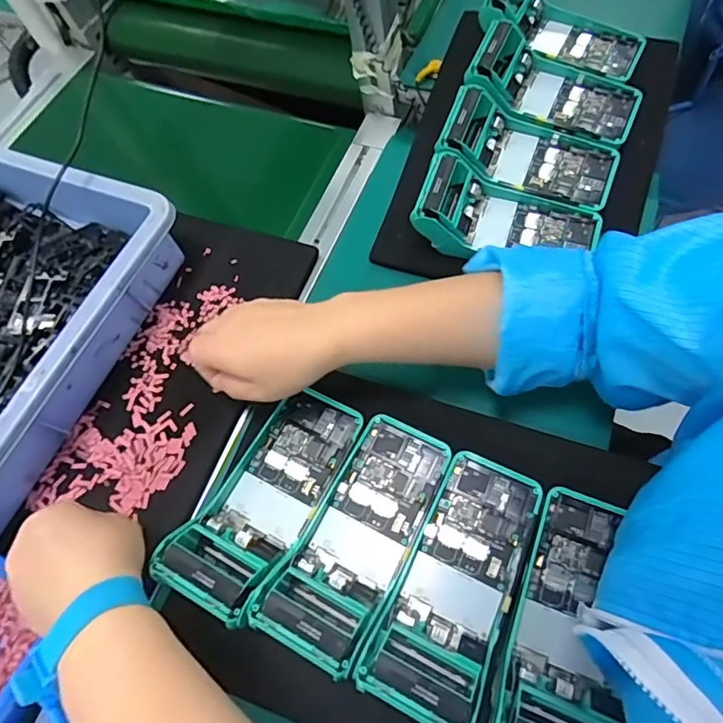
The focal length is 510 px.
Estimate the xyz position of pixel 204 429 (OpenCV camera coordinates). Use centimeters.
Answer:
(-13.3, 5.7, 46.6)

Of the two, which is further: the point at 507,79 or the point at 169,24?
the point at 169,24

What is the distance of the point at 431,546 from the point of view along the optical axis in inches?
15.34

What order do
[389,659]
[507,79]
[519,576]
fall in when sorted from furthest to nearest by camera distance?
[507,79] > [519,576] > [389,659]

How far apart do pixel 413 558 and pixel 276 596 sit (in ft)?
0.330

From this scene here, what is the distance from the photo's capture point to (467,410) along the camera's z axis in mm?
436

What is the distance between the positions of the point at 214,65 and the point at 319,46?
0.520 ft

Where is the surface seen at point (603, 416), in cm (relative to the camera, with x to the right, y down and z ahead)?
(20.1, 4.5, 41.0)

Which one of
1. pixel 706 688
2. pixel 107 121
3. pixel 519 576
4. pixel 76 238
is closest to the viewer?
pixel 706 688

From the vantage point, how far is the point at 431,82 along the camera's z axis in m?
0.556

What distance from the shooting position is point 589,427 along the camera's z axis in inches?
16.17

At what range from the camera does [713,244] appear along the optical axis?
0.281 meters

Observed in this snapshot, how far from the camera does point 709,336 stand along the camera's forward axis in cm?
25.9

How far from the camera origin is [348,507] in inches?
16.14

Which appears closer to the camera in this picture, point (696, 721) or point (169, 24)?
point (696, 721)

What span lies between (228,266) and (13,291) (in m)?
0.207

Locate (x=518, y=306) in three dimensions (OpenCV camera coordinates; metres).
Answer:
(0.109, -0.039, 0.341)

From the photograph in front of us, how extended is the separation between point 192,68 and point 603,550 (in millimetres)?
758

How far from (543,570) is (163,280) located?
0.424 meters

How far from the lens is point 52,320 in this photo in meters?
0.510

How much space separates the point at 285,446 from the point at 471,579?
178 mm

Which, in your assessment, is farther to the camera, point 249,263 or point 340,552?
point 249,263

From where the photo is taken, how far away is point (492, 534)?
384 millimetres
